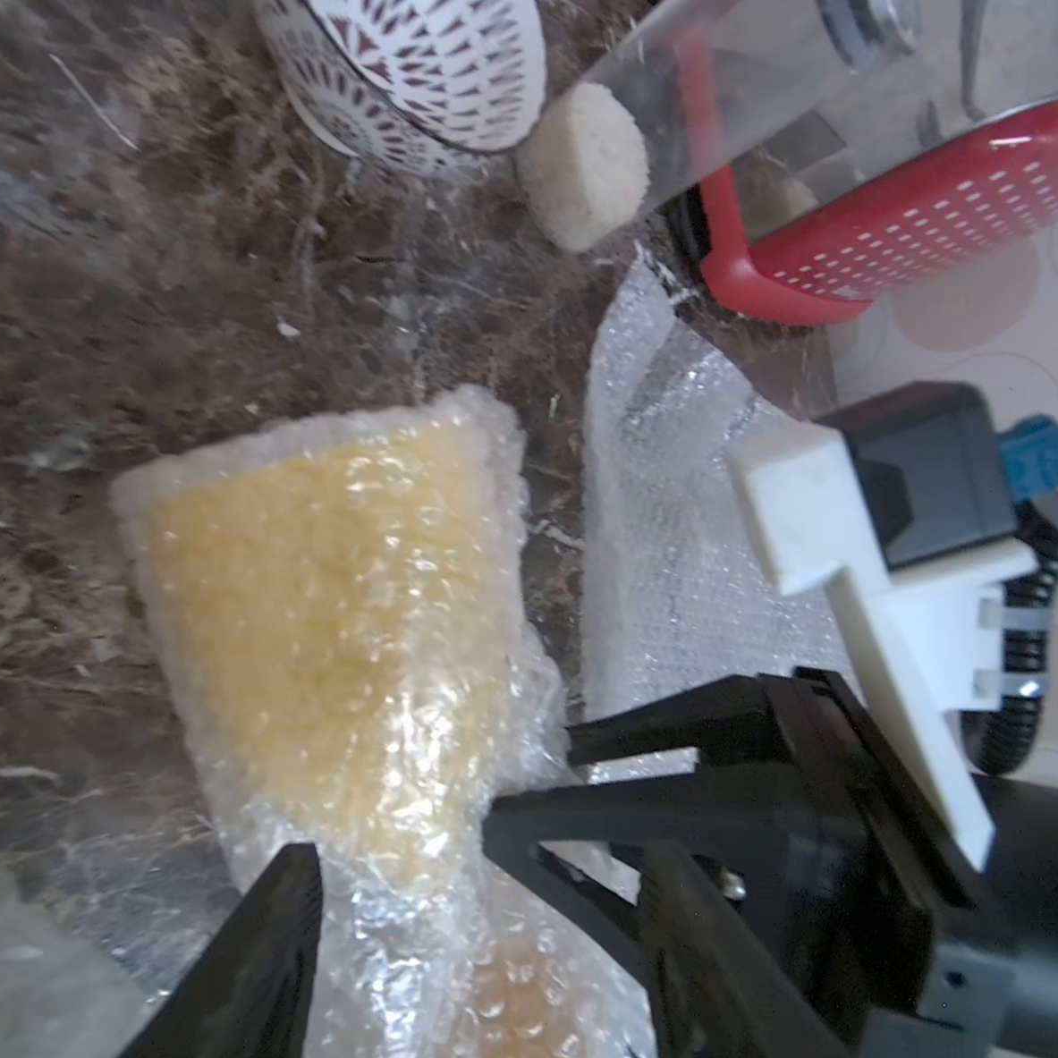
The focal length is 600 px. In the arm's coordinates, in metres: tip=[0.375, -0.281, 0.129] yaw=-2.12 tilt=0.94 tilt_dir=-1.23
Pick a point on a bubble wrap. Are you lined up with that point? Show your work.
Bubble wrap: pixel (328, 538)
Spot straight below the gripper: (307, 810)
Gap right in the image ≈ -0.003 m
Gap up in the image ≈ 0.058 m
Image right, in the arm's axes = (cos(yaw), sin(yaw)) = (cos(-2.12), sin(-2.12)) = (-0.522, -0.853)
Image up, in the arm's axes = (-sin(yaw), cos(yaw)) = (0.853, -0.522)
Move = gap right × image right + gap up × image up = -0.003 × (-0.522, -0.853) + 0.058 × (0.853, -0.522) = (0.051, -0.028) m
New position = tip + move = (0.375, -0.281) + (0.051, -0.028) = (0.426, -0.309) m
Length of the move = √(0.051² + (-0.028)²) = 0.058 m
Lined up (within 0.02 m)? 0.058 ≥ 0.02, so no
